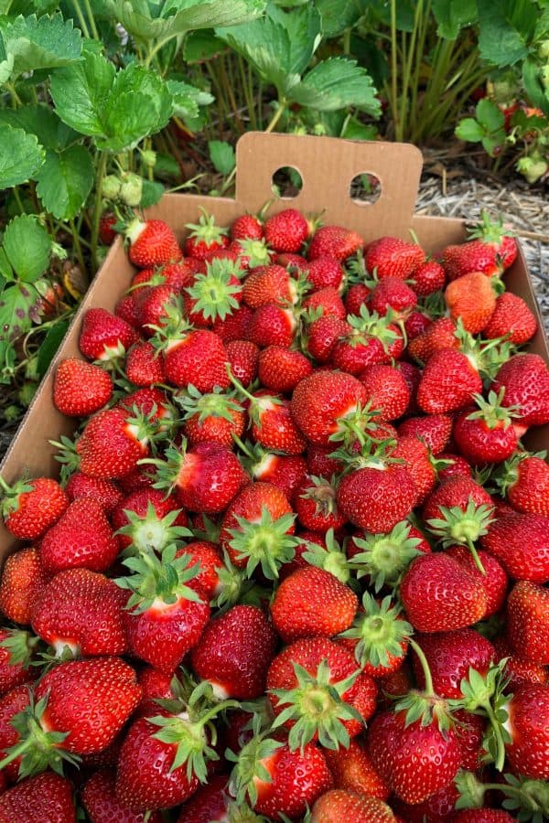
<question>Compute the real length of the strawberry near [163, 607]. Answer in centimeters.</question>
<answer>5.1 cm.</answer>
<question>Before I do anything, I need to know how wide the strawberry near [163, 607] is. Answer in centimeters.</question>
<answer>3.4 cm.</answer>
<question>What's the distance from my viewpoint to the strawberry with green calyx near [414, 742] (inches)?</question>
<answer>14.8 in.</answer>
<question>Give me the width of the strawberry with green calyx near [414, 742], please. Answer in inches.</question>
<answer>1.4 in.</answer>
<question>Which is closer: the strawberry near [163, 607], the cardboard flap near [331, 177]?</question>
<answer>The strawberry.</answer>
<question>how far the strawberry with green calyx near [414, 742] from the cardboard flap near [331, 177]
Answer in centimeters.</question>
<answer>36.0 cm.</answer>
